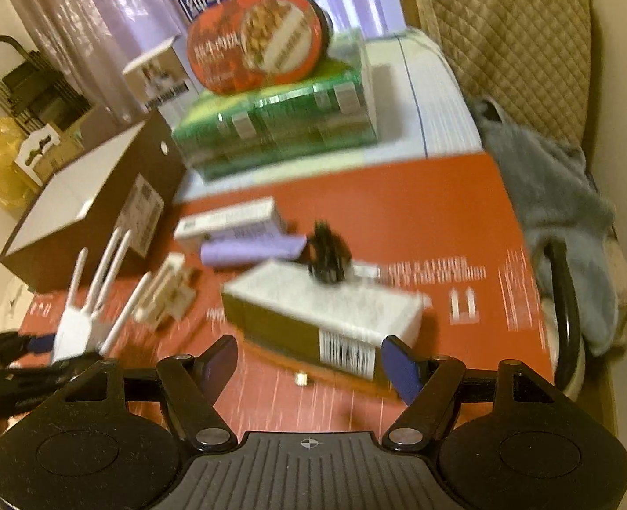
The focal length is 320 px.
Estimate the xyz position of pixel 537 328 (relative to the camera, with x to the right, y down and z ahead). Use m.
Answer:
(0.170, 0.054, 0.204)

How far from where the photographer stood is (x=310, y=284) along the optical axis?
237mm

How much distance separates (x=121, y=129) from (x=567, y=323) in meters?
0.677

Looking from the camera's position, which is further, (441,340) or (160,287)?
(160,287)

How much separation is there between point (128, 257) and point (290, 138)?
0.255 metres

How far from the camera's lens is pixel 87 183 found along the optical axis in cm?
57.4

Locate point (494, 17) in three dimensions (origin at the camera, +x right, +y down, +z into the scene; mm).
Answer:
(367, -484, 461)

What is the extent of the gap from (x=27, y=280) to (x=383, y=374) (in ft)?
2.061

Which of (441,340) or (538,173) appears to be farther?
(538,173)

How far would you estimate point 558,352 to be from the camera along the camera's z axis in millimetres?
228

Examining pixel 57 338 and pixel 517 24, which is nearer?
pixel 57 338

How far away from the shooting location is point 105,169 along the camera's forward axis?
0.547 metres

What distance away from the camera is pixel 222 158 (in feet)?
1.408

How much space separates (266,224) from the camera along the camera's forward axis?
32.6cm

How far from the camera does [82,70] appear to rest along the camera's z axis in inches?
55.20

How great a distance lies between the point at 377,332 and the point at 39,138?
189.2cm

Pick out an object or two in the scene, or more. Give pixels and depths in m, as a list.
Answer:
- gold-and-white box (327, 315): 0.207 m

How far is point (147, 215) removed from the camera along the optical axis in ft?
1.355
